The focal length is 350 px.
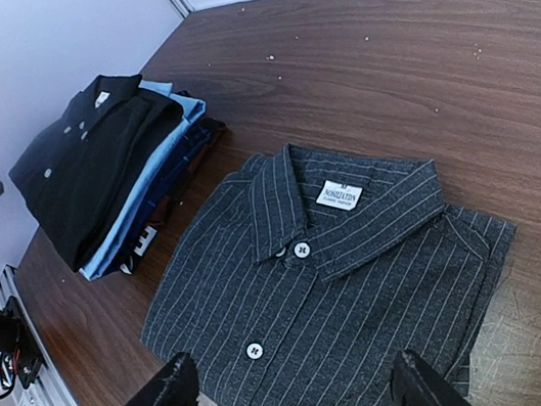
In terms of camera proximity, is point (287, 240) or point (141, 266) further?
point (141, 266)

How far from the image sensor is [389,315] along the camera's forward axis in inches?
8.57

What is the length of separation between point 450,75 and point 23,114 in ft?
2.390

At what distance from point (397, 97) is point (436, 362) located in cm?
25.2

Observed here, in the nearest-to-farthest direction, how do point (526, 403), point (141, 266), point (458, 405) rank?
point (458, 405) < point (526, 403) < point (141, 266)

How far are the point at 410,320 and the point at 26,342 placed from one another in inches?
21.37

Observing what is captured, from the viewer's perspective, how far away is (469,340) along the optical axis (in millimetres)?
184

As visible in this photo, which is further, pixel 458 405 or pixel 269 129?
pixel 269 129

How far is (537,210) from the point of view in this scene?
212mm

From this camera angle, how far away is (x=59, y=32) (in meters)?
0.564

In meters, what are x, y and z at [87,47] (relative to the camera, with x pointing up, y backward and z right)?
(0.327, -0.623, -0.398)

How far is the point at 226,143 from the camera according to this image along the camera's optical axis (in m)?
0.413

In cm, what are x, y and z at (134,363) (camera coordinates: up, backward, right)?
(-17.2, -32.6, -14.6)

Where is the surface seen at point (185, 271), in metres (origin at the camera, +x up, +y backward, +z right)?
(-0.062, -0.305, -0.077)

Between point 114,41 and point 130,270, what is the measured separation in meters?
0.552

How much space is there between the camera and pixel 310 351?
0.721ft

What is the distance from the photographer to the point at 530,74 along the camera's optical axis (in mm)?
260

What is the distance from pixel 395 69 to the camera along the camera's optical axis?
1.129ft

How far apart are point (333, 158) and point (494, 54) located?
8.44 inches

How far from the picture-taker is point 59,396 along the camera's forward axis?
1.161ft

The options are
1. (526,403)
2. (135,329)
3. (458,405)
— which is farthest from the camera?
(135,329)

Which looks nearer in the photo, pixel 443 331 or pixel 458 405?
pixel 458 405

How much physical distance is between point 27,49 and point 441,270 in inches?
29.93
